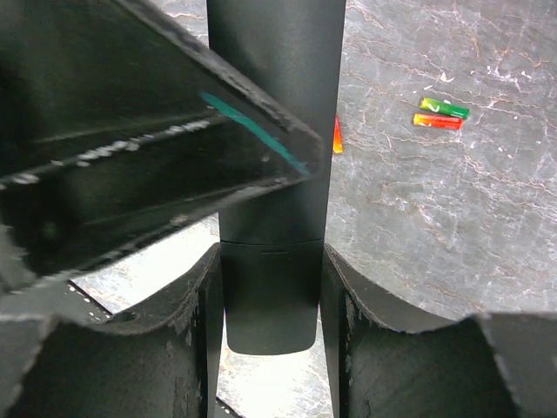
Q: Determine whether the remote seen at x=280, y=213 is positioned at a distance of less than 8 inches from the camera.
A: yes
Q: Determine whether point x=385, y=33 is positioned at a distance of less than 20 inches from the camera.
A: yes
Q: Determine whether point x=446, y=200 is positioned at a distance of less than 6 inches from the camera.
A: no
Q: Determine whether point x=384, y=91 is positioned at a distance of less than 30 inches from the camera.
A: yes
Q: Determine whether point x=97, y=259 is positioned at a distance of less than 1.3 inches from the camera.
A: no
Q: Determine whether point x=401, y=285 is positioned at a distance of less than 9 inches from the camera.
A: no
